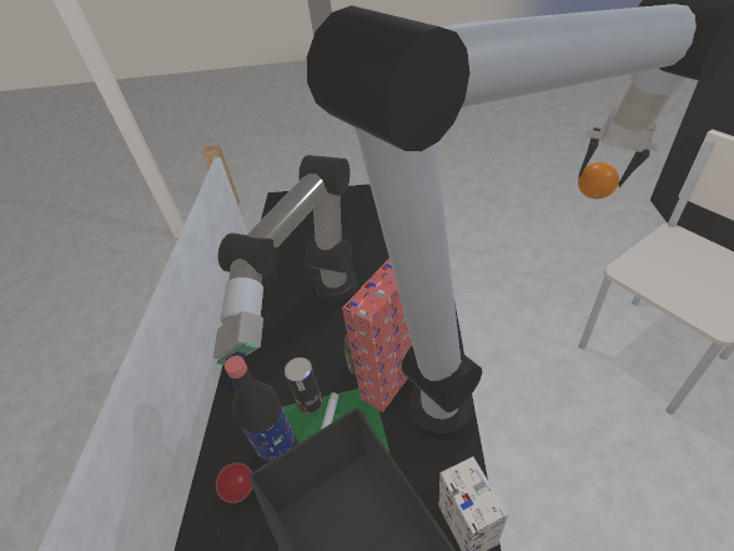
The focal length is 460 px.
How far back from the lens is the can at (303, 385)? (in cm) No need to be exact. 89
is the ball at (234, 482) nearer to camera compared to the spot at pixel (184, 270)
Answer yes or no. yes
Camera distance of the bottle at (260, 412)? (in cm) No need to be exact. 76
